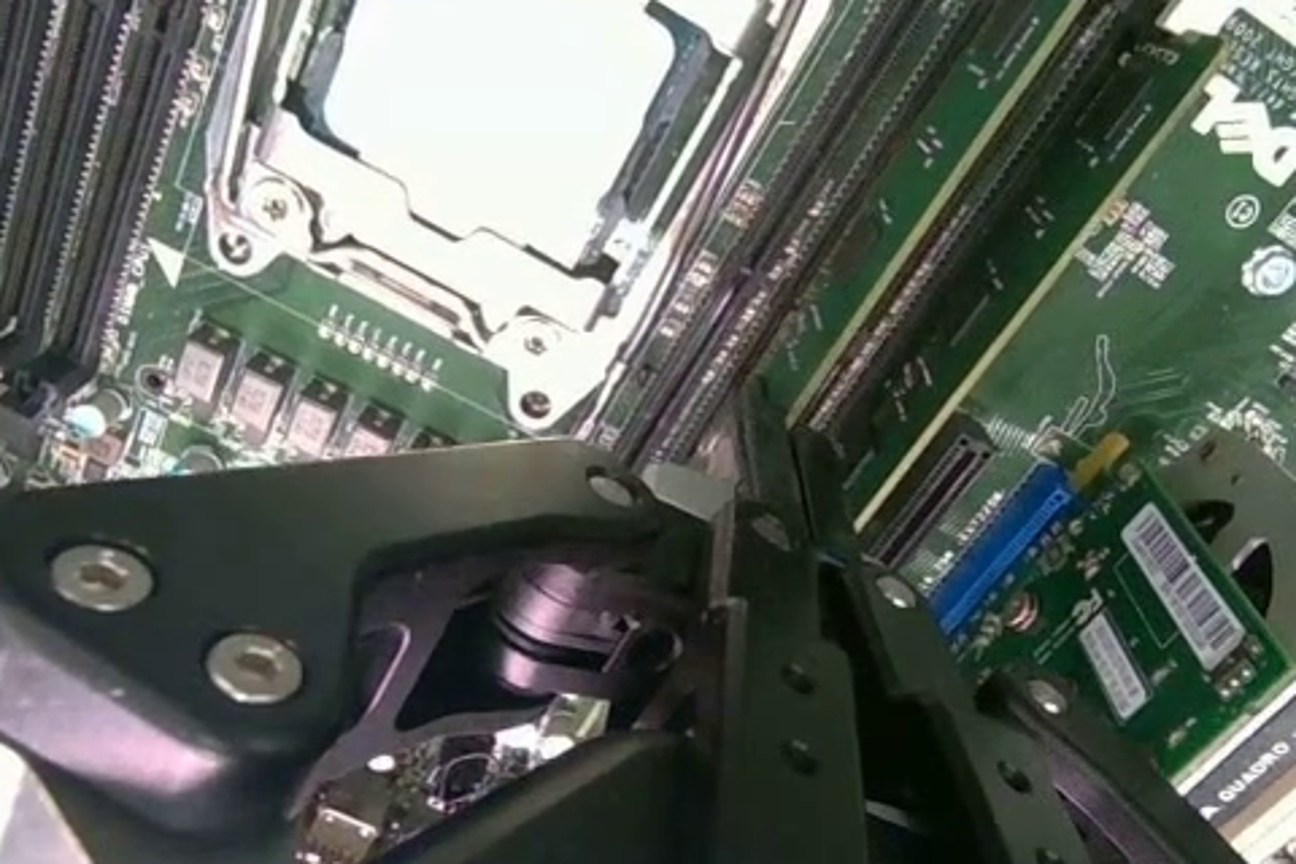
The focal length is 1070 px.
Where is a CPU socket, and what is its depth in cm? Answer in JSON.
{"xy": [503, 90], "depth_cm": 15.7}
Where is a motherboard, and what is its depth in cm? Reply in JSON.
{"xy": [238, 168], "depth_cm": 17.0}
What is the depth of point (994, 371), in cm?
18.4
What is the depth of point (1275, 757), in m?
0.135
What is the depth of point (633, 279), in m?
0.175
